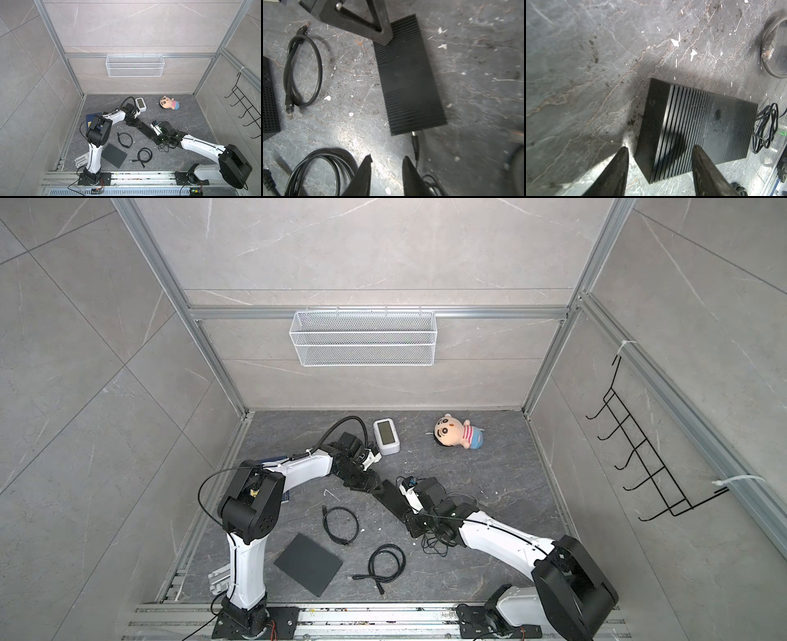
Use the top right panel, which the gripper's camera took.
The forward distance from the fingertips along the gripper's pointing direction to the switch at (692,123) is 0.6 inches.
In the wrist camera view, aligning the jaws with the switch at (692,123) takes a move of 1.0 inches right and 0.6 inches up.
